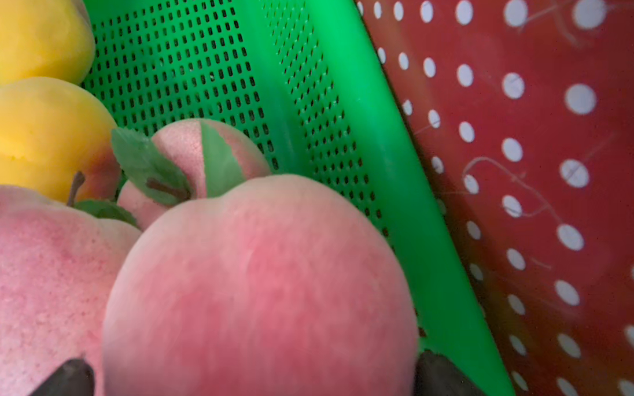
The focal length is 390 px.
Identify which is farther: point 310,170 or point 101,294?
point 310,170

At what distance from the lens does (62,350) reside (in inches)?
4.09

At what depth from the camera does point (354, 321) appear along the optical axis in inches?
3.36

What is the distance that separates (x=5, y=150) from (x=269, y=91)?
0.156m

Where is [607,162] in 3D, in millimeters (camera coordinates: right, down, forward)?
(60, -8, 94)

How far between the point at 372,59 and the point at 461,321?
0.096 meters

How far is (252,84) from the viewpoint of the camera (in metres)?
0.264

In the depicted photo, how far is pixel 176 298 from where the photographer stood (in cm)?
8.1

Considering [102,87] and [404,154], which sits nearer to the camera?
[404,154]

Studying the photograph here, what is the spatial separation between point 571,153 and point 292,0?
0.497 ft

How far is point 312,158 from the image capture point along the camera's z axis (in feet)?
0.759

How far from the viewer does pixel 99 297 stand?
0.364 feet

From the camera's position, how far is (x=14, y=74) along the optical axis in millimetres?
190

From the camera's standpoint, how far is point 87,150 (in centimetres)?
18.1

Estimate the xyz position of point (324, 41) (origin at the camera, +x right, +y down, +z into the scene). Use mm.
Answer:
(2, -67, 173)

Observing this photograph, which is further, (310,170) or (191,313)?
(310,170)

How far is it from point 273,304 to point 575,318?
0.085m

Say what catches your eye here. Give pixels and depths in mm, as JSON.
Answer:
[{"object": "pink peach", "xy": [254, 292], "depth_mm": 83}, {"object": "red white-dotted toaster", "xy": [601, 52], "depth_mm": 86}]
